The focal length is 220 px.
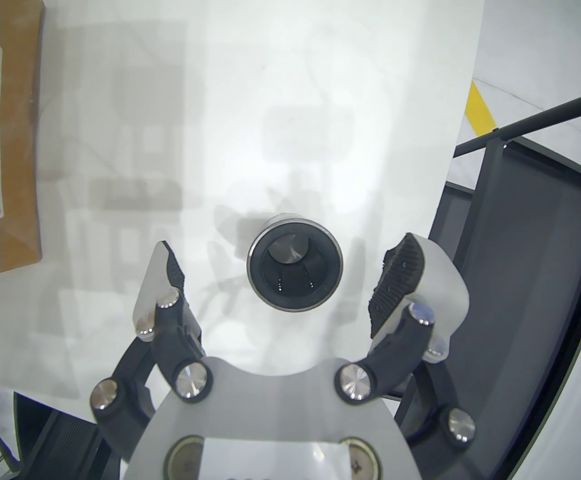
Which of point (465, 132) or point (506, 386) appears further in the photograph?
point (465, 132)

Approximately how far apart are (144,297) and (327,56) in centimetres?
20.3

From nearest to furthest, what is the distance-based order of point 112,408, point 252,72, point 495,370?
point 112,408, point 252,72, point 495,370

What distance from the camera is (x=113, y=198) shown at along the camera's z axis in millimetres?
176

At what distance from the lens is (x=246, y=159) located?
17.2 cm

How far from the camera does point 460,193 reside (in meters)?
0.718

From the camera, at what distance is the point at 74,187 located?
0.574 ft

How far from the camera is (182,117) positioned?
16.8cm

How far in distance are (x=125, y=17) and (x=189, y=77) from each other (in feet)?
0.247

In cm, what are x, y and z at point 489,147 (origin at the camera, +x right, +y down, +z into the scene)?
(39.4, -16.2, 37.6)

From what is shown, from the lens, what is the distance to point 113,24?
0.515 ft

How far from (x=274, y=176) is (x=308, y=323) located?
129 millimetres

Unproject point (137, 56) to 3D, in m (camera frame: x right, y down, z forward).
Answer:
(-0.115, -0.141, 0.161)

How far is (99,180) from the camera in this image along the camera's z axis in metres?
0.174

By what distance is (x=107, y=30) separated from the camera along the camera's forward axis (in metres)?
0.158

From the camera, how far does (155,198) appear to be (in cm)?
17.6

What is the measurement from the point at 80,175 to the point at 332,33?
23.5cm

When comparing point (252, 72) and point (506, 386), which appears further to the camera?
point (506, 386)

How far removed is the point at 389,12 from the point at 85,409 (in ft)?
1.524

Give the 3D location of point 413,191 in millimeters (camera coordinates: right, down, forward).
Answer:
(110, -35, 175)

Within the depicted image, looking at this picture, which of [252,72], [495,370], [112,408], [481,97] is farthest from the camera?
[481,97]

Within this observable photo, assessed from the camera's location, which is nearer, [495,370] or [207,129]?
[207,129]

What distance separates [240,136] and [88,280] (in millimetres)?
183
